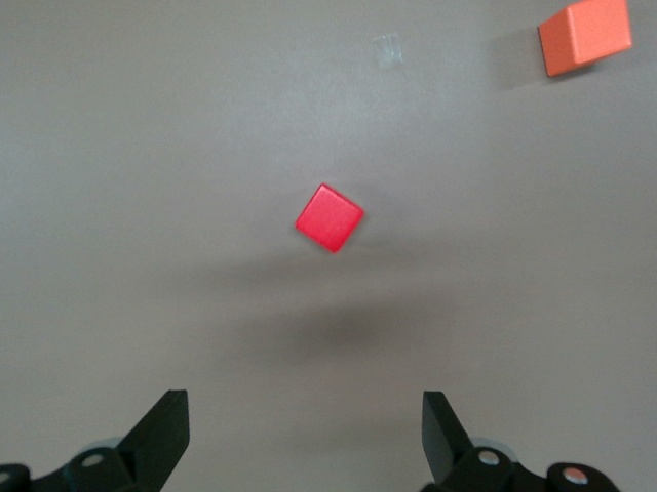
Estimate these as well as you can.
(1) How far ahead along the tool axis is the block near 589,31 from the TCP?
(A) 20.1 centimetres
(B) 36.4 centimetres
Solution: (A)
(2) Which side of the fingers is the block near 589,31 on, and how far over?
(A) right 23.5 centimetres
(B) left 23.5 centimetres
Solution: (A)
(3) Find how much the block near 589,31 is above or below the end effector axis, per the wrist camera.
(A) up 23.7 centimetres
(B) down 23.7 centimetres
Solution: (A)
